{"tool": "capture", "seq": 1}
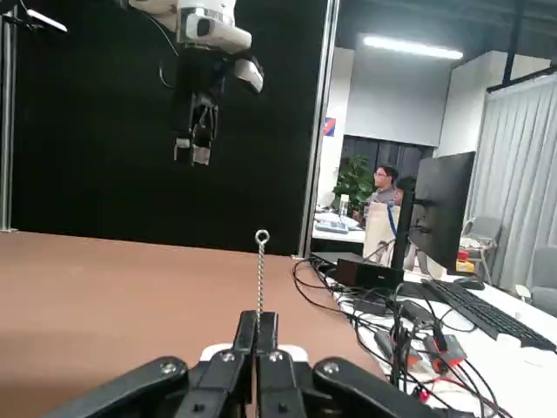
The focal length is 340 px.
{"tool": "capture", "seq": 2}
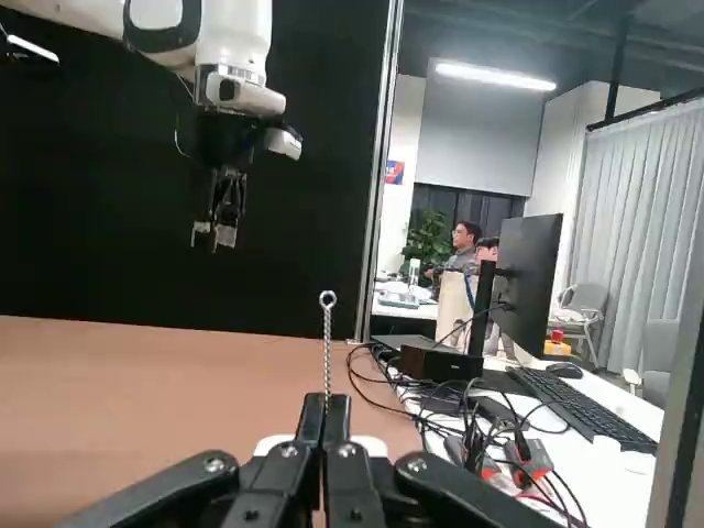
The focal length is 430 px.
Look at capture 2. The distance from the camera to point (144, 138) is 125.3 cm.
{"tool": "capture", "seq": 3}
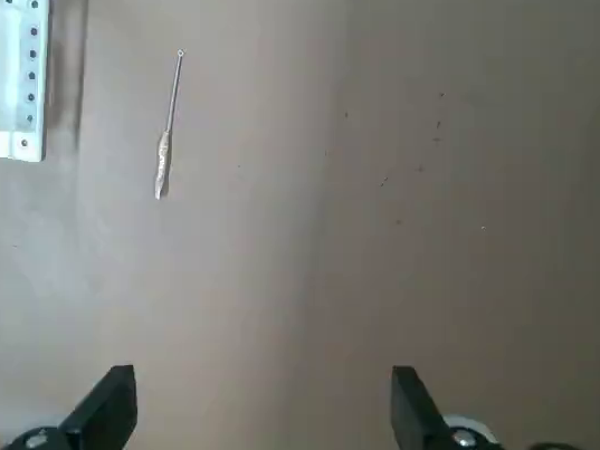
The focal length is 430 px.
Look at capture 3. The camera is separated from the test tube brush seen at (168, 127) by 56.9 cm.
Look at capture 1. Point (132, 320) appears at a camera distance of 68.4 cm.
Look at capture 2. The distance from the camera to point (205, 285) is 132.2 cm.
